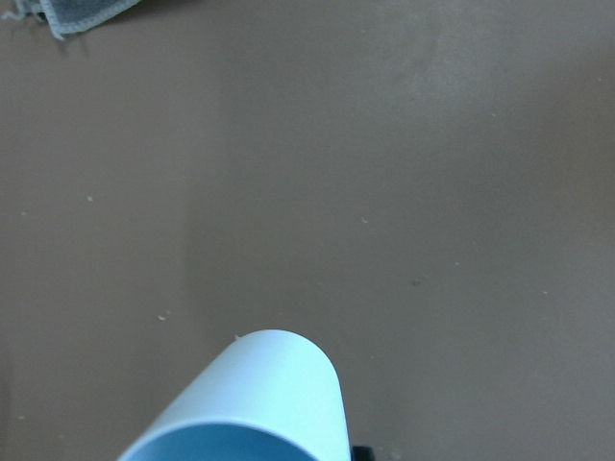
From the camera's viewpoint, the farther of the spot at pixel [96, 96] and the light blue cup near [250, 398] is the spot at pixel [96, 96].
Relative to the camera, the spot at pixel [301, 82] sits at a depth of 260 millimeters.
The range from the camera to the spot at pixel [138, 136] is 269 millimeters.
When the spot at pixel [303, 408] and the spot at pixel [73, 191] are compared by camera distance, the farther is the spot at pixel [73, 191].
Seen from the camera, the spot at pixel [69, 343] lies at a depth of 265 millimeters.
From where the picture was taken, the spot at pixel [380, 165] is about 251 millimeters away.
